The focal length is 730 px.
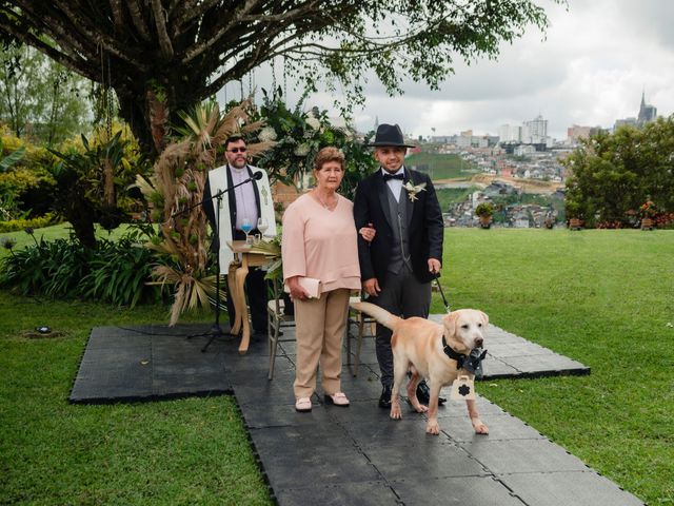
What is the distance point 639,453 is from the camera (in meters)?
4.53

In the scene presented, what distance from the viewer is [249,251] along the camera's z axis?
6.67m

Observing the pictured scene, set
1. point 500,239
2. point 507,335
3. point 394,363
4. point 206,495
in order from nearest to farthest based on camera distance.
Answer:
point 206,495 < point 394,363 < point 507,335 < point 500,239

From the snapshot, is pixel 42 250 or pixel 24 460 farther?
pixel 42 250

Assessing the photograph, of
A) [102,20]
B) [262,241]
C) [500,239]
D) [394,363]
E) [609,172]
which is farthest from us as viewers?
[609,172]

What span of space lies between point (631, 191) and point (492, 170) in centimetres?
1551

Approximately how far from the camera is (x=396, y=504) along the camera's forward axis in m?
3.64

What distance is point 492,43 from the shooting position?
11.6 metres

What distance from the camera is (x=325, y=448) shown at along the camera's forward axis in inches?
174

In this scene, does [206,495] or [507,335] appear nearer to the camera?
[206,495]

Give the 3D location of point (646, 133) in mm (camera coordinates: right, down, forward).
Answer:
(13631, -5271, 32281)

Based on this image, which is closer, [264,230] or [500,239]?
[264,230]

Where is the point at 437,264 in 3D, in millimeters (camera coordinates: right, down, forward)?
(686, 75, 4992)

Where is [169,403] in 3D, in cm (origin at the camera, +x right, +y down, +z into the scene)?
(-125, 112, 545)

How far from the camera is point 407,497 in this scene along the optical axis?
3717 mm

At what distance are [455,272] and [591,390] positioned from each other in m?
7.60

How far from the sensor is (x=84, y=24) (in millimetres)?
9906

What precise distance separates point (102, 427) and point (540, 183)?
3979cm

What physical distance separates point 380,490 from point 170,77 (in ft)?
25.9

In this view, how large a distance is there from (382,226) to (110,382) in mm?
2621

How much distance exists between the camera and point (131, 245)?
36.5 ft

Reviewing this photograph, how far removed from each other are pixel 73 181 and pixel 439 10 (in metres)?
6.28

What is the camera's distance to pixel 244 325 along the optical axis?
7.02 m
